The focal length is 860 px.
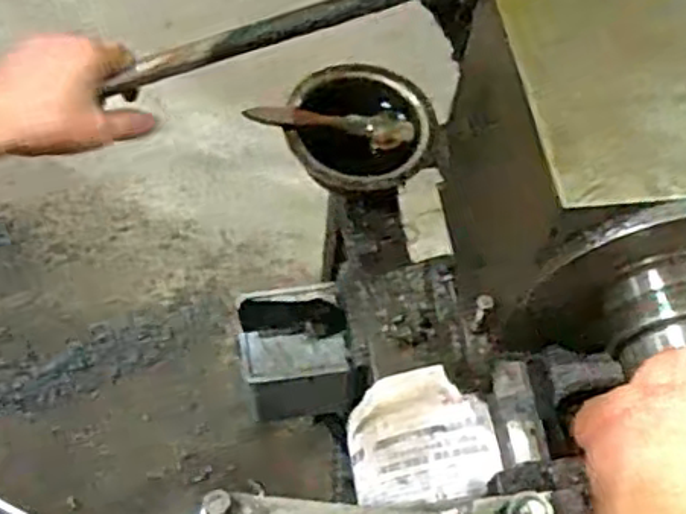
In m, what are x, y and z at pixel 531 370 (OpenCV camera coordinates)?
(0.124, 0.074, 0.564)

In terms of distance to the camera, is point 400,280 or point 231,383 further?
point 231,383

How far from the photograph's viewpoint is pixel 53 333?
4.837 ft

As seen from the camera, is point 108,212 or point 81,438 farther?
point 108,212

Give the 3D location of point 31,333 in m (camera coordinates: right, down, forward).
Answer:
(-0.541, 0.133, 1.476)

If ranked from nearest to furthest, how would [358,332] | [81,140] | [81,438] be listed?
[81,140]
[358,332]
[81,438]

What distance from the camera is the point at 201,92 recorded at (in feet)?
5.69

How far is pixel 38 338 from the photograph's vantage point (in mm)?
1472

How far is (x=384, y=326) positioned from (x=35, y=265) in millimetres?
1001

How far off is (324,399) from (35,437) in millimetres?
756

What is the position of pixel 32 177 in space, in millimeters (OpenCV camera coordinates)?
(-582, -150, 1596)

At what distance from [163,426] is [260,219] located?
431 mm

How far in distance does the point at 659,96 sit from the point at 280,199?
4.013ft

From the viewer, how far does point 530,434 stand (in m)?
0.55

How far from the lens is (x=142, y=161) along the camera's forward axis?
1.69m

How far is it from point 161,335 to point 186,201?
292 millimetres

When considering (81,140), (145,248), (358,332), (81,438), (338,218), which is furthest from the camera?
(145,248)

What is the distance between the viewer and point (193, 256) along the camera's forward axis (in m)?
1.58

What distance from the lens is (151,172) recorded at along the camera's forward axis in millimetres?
1672

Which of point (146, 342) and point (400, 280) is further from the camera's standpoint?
point (146, 342)

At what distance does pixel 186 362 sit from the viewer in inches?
57.52

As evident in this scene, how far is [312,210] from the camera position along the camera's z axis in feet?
5.37

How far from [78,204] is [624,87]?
130.8cm
